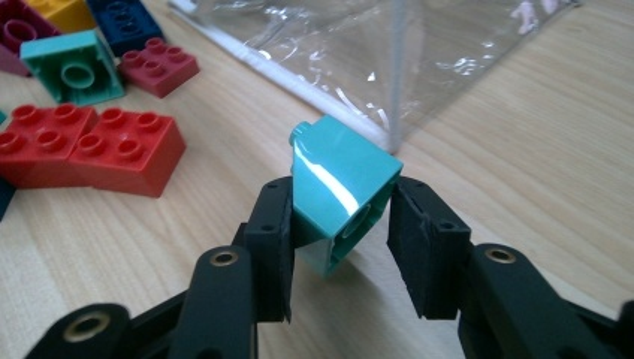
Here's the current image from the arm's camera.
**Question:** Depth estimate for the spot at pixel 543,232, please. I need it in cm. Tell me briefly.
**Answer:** I'd say 13.4 cm.

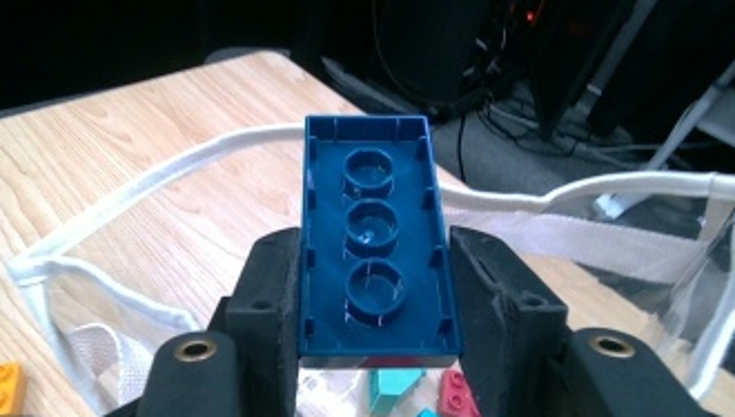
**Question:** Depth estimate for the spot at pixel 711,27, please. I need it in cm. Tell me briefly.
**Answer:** I'd say 168.8 cm.

